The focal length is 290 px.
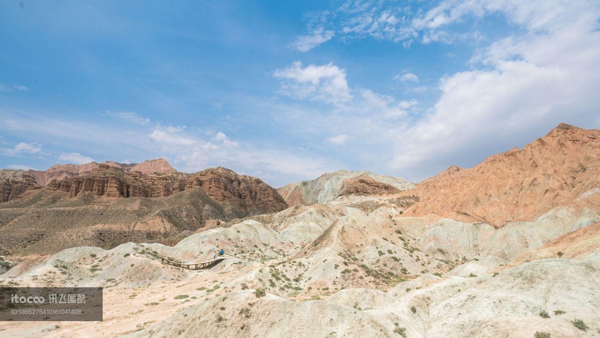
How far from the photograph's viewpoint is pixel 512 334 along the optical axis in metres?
13.8

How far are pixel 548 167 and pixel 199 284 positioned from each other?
78838 mm

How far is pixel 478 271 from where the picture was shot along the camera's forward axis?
96.6 ft

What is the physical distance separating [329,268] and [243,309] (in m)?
18.3

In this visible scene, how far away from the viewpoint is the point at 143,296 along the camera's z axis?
30328 millimetres

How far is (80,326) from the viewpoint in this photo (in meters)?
21.5

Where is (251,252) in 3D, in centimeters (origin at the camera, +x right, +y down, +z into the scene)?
(-944, 1644, 5722)

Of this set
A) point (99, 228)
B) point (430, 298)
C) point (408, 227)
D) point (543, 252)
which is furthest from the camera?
point (99, 228)

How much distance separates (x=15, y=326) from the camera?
2162 centimetres

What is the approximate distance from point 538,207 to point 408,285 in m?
47.0

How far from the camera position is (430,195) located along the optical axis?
79688 millimetres

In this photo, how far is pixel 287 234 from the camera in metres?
70.1

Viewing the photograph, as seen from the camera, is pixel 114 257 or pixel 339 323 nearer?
pixel 339 323

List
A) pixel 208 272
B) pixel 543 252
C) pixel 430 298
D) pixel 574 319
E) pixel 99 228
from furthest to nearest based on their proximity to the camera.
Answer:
pixel 99 228, pixel 208 272, pixel 543 252, pixel 430 298, pixel 574 319

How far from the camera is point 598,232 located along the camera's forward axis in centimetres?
2442

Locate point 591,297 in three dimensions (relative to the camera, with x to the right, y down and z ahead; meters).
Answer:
(15.23, 6.70, 15.23)

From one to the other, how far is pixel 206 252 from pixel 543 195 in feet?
214

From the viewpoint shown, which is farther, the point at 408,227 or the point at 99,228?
the point at 99,228

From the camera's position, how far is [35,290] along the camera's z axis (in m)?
30.9

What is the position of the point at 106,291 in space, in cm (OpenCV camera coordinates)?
(-2182, 1384, 3288)

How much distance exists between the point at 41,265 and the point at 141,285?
15.1 meters

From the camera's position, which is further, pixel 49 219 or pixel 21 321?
pixel 49 219

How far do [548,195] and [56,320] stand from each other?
74.8m
